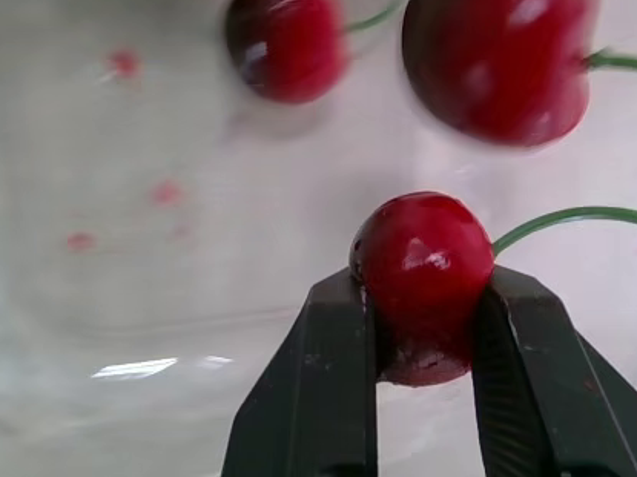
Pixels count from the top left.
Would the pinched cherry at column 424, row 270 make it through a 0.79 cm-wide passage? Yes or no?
No

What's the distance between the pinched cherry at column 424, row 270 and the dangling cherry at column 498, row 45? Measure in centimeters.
3.4 cm

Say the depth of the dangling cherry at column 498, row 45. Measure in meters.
0.086 m

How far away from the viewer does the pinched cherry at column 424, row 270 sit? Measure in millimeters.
83 mm

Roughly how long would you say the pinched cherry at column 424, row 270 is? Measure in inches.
1.1 in

